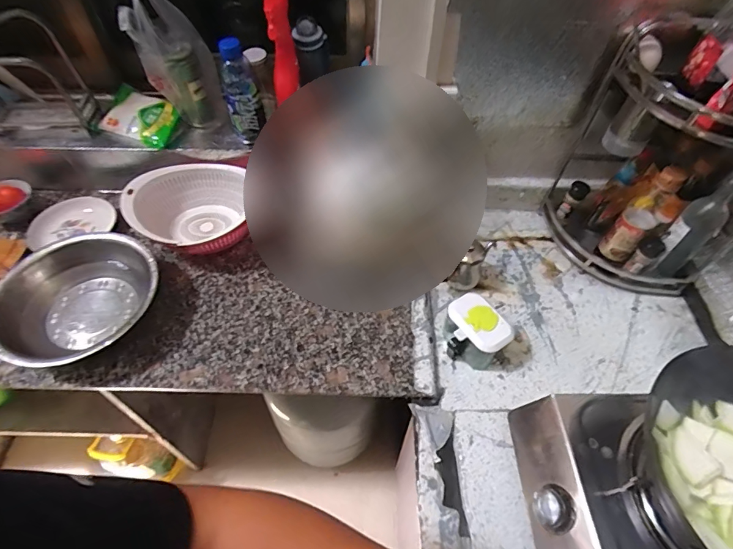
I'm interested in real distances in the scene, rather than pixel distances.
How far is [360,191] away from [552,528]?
0.603 m

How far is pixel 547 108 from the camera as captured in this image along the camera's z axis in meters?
0.817

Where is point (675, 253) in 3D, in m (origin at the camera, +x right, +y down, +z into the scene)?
(0.589, -0.040, 0.812)

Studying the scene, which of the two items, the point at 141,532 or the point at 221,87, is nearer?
the point at 141,532

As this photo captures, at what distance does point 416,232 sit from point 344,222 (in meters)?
0.155

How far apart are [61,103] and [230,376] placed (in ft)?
2.339

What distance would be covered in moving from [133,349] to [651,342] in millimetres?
966

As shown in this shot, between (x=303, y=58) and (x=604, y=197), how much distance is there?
2.303 feet

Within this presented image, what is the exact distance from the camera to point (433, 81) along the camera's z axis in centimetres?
77.8

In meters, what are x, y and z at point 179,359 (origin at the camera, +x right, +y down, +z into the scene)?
(-0.333, 0.151, 0.759)

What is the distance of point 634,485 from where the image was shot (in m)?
0.560

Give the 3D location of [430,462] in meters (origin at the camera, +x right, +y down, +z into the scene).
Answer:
(0.102, 0.300, 0.678)

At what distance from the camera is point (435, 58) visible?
0.749m

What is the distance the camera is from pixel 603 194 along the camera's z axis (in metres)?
0.923

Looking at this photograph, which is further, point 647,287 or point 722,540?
point 647,287

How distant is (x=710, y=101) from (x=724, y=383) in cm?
42.8

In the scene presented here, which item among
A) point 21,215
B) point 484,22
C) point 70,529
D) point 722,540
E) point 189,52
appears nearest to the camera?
point 70,529

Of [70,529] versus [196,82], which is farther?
[196,82]

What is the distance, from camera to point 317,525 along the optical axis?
0.345m

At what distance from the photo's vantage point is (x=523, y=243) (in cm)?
95.7

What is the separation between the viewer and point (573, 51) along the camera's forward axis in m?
0.742

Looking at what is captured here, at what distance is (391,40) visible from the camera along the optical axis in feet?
2.457

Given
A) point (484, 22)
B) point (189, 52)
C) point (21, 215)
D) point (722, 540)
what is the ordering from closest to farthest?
point (722, 540)
point (484, 22)
point (189, 52)
point (21, 215)
